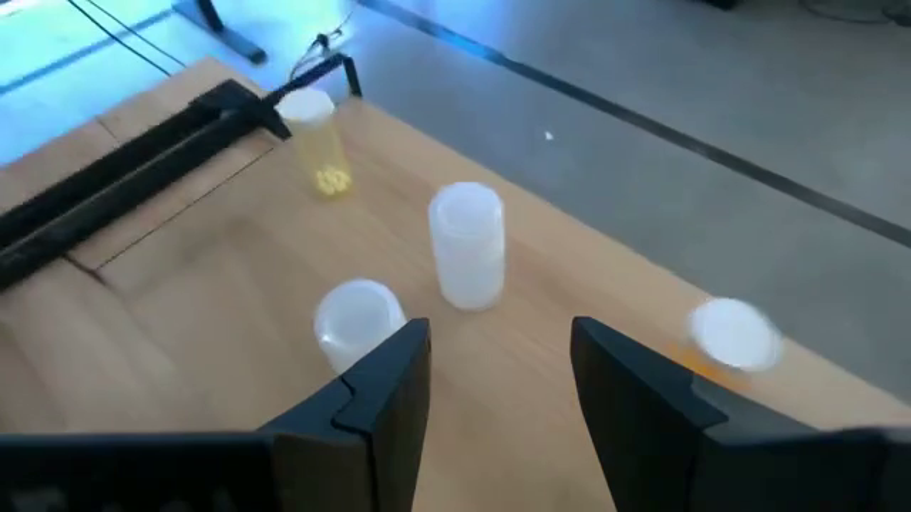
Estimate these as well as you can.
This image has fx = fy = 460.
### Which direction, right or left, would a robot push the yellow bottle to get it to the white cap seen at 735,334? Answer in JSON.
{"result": "right"}

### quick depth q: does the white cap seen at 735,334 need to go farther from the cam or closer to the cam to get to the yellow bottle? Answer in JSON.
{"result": "farther"}

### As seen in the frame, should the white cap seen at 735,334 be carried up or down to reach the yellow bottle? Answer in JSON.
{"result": "up"}

